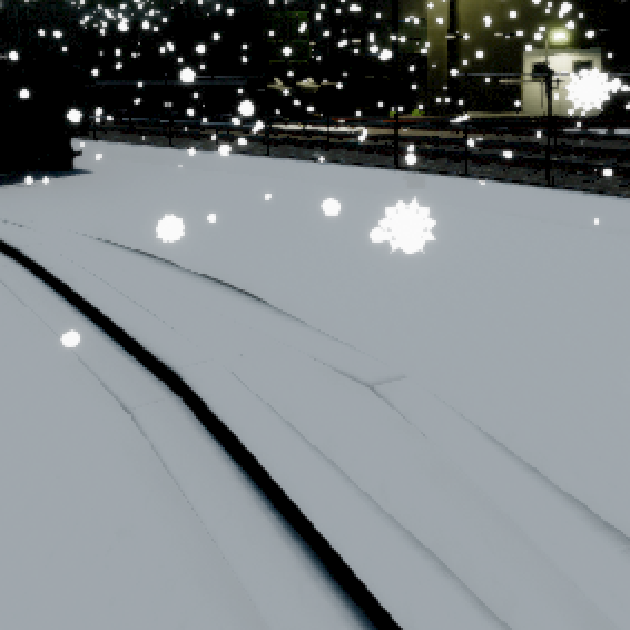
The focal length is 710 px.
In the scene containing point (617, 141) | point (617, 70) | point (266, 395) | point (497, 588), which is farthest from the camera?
point (617, 70)

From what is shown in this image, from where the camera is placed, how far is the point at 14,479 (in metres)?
4.90

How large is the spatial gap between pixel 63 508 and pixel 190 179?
1092cm

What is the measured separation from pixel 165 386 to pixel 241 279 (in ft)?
7.32

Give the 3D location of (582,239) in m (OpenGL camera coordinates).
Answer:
(3.42, 1.03, -9.09)

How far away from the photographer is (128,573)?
159 inches

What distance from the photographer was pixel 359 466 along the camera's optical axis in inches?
175

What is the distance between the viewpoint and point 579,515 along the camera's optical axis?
3.86m

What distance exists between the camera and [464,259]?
27.6 feet

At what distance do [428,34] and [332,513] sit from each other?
27.6 m

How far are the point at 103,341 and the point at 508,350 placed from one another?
12.2ft

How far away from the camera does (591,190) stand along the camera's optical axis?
12.5 metres

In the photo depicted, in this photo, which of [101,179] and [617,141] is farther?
[617,141]

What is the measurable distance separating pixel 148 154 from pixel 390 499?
17940 millimetres

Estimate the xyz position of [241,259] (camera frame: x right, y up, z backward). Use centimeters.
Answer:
(-90, 74, -875)

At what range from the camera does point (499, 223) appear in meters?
10.0

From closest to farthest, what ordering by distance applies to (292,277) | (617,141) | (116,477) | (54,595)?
(54,595) < (116,477) < (292,277) < (617,141)

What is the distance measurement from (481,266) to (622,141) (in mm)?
12315

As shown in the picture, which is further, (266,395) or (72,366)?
(72,366)

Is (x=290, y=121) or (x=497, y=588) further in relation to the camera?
(x=290, y=121)

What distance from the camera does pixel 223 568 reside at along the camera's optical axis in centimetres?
404

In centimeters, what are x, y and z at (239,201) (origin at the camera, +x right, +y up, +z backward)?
(-131, 204, -1218)

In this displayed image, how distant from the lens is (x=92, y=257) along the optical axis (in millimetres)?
9112
